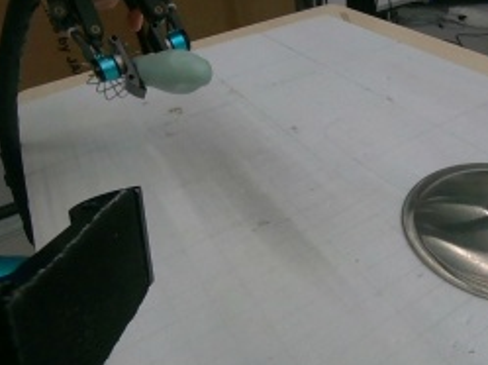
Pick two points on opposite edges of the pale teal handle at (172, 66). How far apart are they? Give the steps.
Actual size ≈ 2.3 cm
Endpoints: (172, 50), (172, 91)
Size in pixels = 91 − 50 = 41 px
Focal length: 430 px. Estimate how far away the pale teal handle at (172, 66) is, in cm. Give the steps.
Distance from the camera = focal length × actual size / size in pixels = 430 × 2.3 / 41 = 24.1 cm
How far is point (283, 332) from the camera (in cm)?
26.4
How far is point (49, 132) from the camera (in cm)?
49.4
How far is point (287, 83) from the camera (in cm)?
54.3
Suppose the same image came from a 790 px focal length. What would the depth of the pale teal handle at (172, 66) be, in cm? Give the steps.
Distance from the camera = focal length × actual size / size in pixels = 790 × 2.3 / 41 = 44.3 cm
